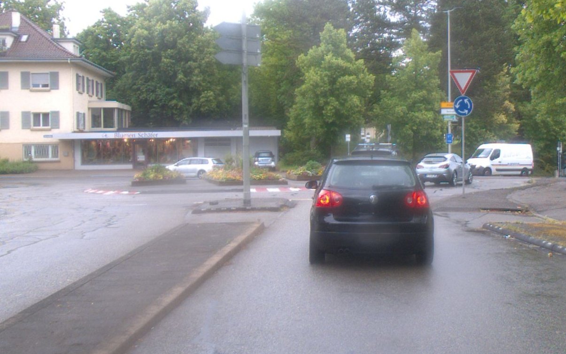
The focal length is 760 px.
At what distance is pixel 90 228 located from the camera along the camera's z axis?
56.3ft

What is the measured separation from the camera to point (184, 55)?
262 feet

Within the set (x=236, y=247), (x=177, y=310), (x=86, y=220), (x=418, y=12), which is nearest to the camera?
(x=177, y=310)

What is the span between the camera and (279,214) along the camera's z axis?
18.8 metres

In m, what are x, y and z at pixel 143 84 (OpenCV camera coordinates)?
(-14.33, -9.15, 79.99)

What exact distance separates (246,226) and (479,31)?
55.7m

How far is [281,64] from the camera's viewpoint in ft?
239

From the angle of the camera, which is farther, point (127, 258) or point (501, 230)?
point (501, 230)

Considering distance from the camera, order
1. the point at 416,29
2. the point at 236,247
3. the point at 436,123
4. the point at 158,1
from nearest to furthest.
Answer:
the point at 236,247 < the point at 436,123 < the point at 416,29 < the point at 158,1

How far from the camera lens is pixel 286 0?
3104 inches

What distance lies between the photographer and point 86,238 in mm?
14907

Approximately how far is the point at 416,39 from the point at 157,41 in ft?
96.0

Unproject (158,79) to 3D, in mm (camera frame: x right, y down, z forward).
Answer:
(-12764, -9605, 79297)

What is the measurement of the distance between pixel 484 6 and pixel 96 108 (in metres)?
38.1

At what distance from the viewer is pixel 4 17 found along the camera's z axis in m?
71.4

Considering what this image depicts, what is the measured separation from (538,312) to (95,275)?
498cm

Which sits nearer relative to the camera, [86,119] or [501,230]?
[501,230]

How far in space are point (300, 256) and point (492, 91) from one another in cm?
5713

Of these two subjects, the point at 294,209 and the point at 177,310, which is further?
the point at 294,209

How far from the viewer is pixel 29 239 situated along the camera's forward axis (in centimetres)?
1512

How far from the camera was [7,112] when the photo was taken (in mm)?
66146

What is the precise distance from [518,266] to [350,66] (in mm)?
48200

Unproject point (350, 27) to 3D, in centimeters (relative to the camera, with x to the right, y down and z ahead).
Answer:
(623, -1324, 6974)
